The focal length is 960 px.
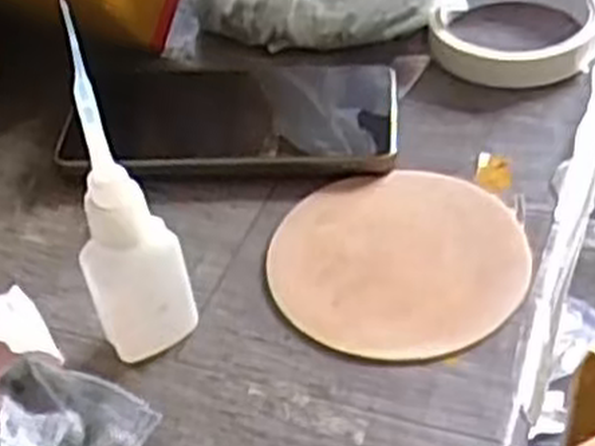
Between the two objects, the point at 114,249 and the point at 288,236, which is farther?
the point at 288,236

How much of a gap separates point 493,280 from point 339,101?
0.280 meters

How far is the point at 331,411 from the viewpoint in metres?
0.351

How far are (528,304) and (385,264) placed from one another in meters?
0.061

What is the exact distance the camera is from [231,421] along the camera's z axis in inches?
13.89

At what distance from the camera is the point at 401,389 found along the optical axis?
14.03 inches

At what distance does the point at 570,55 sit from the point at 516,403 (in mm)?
195

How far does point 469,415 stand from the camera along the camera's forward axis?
13.56 inches

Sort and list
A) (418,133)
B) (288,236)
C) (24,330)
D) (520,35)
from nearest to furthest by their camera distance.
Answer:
(24,330)
(288,236)
(418,133)
(520,35)

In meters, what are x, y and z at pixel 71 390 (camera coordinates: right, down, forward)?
(-0.082, 0.061, 0.343)

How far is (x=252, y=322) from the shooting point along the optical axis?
1.263 ft

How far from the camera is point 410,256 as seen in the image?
1.323 ft

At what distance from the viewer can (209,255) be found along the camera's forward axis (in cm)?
41.6

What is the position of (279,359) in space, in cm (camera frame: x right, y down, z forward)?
(-0.7, 5.3, 37.0)

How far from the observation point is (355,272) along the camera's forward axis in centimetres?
39.7

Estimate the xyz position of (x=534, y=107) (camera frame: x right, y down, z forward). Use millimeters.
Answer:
(114, -55, 466)

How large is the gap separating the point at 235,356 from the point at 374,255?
0.247ft

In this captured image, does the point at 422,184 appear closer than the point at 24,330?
No

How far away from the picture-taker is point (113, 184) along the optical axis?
328 mm

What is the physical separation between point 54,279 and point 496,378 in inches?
7.51

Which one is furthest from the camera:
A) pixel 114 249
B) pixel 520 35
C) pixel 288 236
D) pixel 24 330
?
pixel 520 35

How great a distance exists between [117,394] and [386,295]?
0.114 meters
